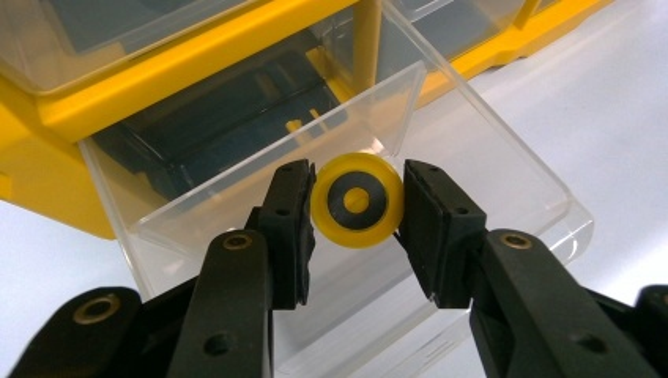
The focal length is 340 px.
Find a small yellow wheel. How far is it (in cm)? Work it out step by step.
Position in the image: (358, 188)
Edges: (356, 153), (356, 248)
Size in the image = 248 - 153 = 95 px
Real size ≈ 2.6 cm
Distance = focal length * real size / size in the image = 340 * 2.6 / 95 = 9.3 cm
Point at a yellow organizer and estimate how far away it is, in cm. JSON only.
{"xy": [49, 118], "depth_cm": 9.6}
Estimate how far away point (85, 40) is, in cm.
9.0
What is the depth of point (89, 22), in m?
0.09
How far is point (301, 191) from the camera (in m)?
0.09
